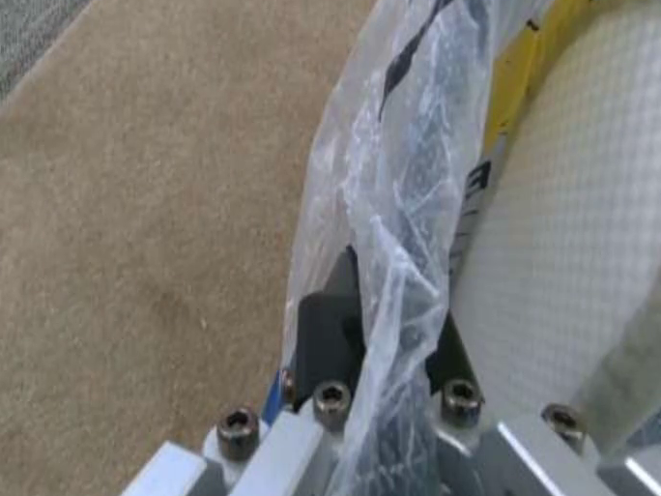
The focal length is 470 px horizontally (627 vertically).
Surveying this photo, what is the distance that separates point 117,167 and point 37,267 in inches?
4.02

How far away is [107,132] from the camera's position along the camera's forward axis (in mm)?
482

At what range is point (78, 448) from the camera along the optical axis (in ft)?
1.223

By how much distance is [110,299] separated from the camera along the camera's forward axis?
1.380ft

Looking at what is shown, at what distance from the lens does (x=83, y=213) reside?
448 mm

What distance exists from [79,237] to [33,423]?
13.2cm

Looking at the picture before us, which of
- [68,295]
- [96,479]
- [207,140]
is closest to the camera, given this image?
[96,479]

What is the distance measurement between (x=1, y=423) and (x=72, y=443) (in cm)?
6.0

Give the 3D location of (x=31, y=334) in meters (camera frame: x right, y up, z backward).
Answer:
(-0.260, -0.056, -0.402)

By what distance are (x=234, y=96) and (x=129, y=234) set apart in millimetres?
157

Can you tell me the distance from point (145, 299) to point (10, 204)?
0.502 ft

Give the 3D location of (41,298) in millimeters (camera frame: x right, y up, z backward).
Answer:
(-257, -34, -414)

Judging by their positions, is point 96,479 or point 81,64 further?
point 81,64

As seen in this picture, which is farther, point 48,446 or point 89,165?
point 89,165

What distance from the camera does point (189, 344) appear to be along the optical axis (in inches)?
16.27

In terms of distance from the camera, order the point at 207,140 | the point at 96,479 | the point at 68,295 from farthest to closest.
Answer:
the point at 207,140
the point at 68,295
the point at 96,479

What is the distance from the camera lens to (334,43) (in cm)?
55.5

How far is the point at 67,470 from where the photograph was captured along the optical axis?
366 millimetres

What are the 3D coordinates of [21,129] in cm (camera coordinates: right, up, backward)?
(-30.9, 8.9, -47.3)

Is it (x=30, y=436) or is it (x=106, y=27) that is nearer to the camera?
(x=30, y=436)

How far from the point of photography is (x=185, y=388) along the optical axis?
1.309 feet

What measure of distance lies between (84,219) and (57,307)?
0.069 m

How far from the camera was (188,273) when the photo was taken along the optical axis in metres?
0.437
